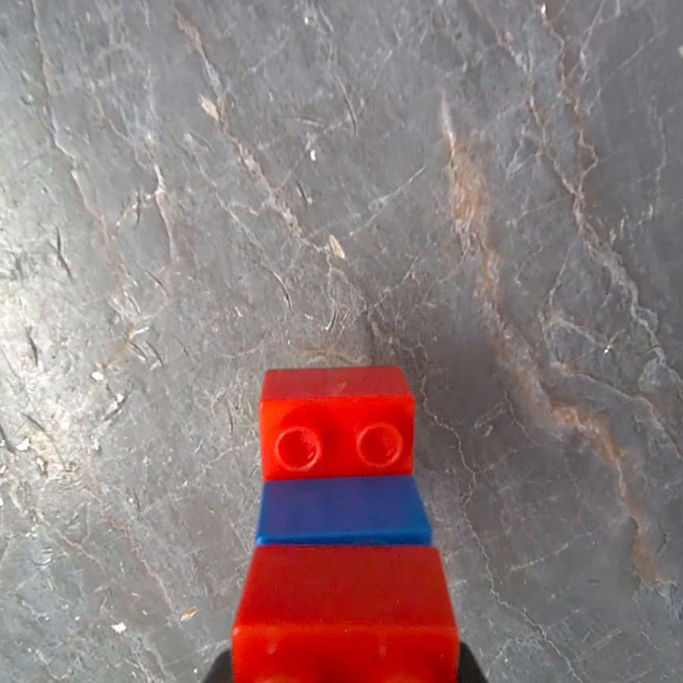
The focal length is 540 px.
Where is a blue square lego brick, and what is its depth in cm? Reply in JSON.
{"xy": [311, 510], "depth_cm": 9.9}
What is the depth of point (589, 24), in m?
0.141
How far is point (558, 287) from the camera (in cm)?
16.2
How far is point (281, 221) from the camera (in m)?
0.152
